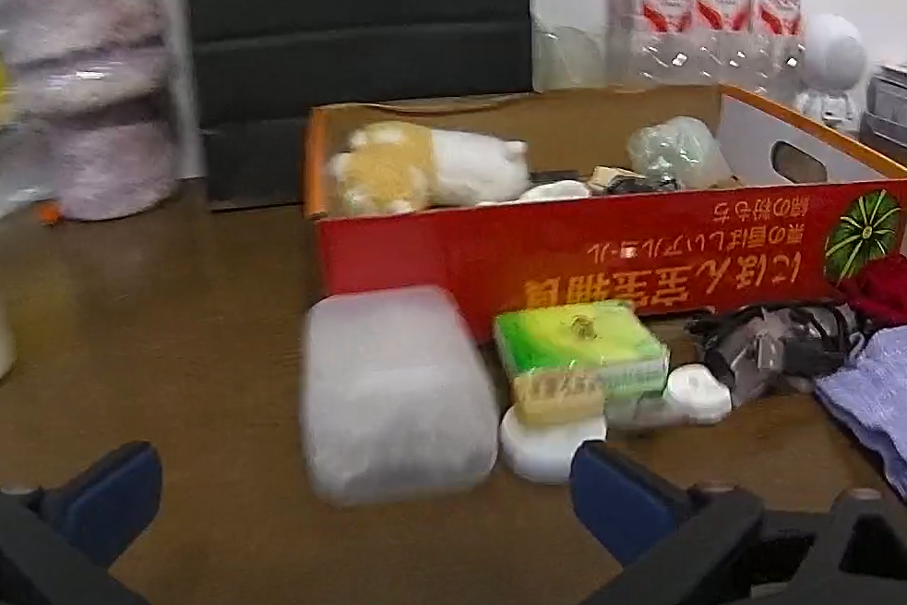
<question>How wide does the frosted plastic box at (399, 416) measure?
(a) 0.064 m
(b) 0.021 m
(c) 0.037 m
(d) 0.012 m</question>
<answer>(a)</answer>
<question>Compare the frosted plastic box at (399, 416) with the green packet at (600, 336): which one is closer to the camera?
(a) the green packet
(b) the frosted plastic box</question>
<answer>(b)</answer>
